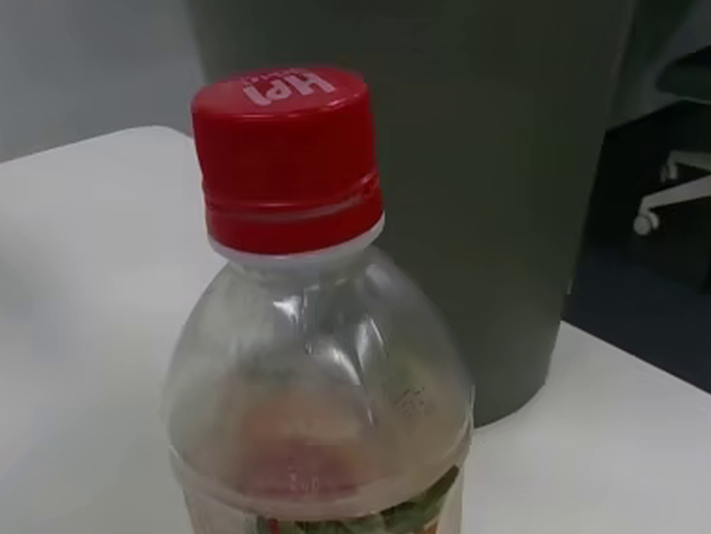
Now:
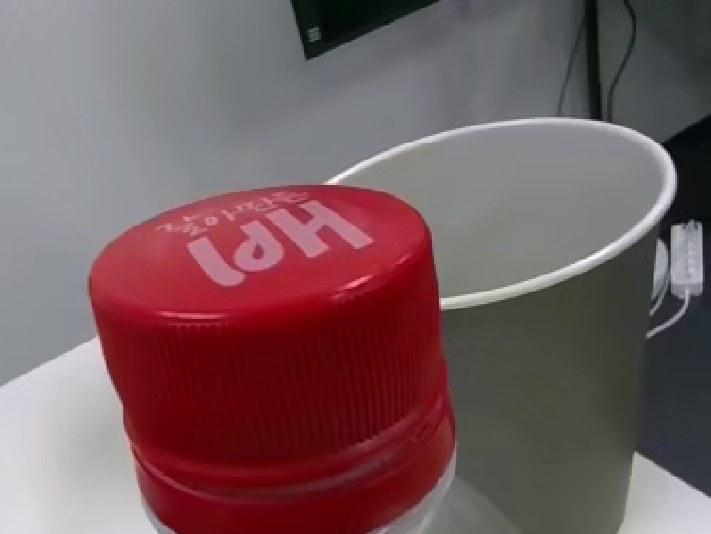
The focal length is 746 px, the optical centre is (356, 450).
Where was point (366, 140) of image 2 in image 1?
hidden
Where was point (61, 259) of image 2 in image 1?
out of view
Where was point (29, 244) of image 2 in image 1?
out of view
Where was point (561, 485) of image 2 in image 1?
[494, 285]
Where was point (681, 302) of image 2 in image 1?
hidden
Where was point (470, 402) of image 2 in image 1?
[403, 110]
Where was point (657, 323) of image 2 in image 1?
hidden
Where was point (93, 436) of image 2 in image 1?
out of view
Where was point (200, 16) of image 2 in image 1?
out of view
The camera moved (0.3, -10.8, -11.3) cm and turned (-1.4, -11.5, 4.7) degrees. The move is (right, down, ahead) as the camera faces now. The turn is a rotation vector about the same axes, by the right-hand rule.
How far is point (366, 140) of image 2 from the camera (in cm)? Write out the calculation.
In image 1: hidden, so can't triangulate
Depth ≈ 188.9 cm
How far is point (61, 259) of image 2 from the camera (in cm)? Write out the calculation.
In image 1: out of view, so can't triangulate
Depth ≈ 163.7 cm
